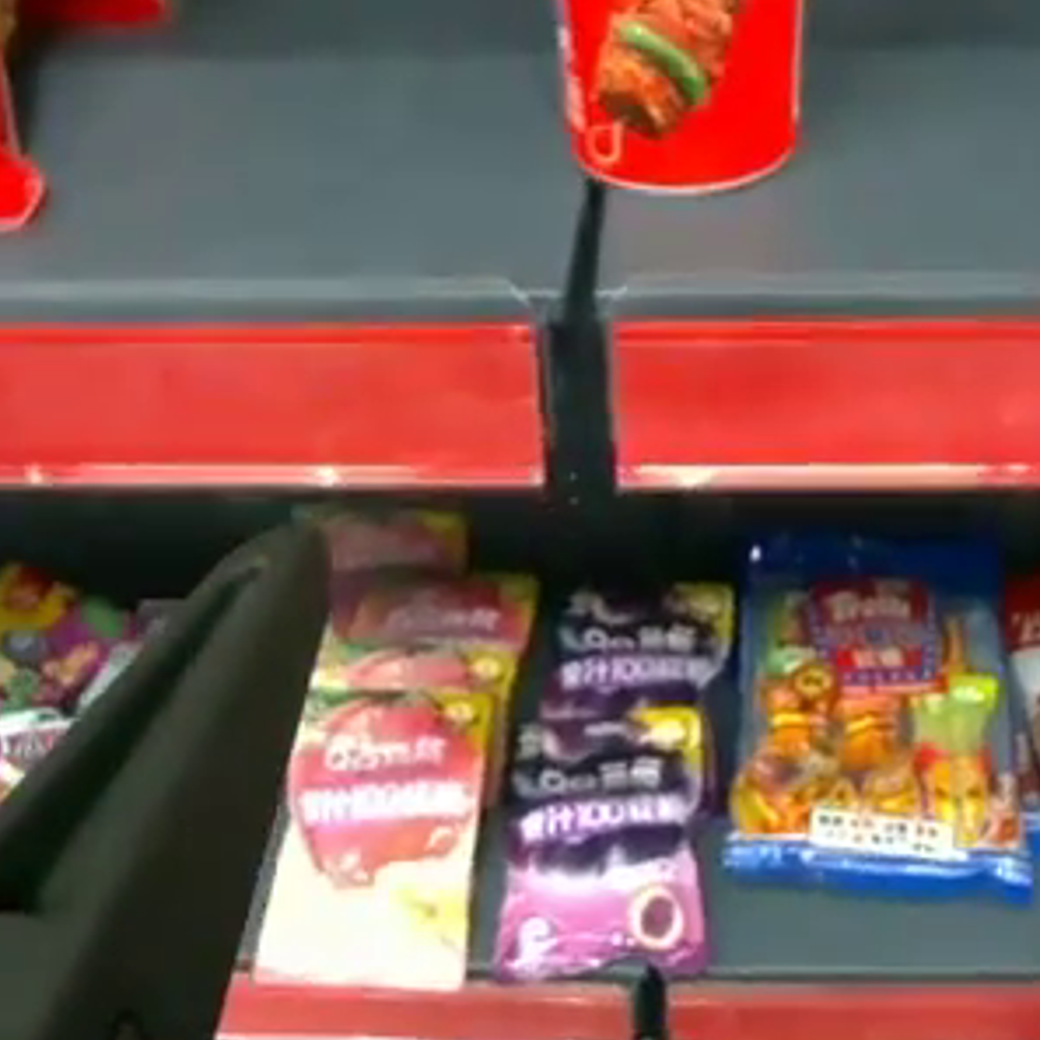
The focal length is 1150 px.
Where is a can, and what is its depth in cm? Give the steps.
Position in the image: (677, 33)
Endpoints: (565, 78), (800, 78)
Span in the image = 800 − 565 = 235 px
True span ≈ 6.1 cm
Depth = focal length × true span ÷ span in the image = 1150 × 6.1 ÷ 235 = 29.9 cm
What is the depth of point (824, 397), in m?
0.278
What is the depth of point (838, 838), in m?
0.607
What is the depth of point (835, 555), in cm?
72.3
